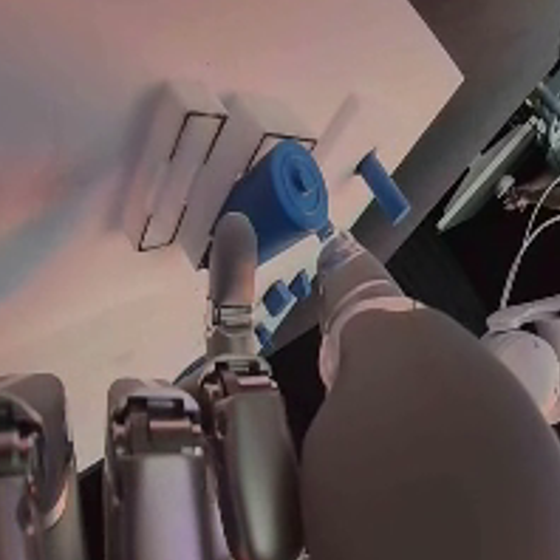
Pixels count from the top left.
point 222,49 observed depth (mm) ... 122
camera range gap point 535,329 over point 173,29 (mm) ... 232
which farther point 434,29 vs point 57,292 ... point 434,29
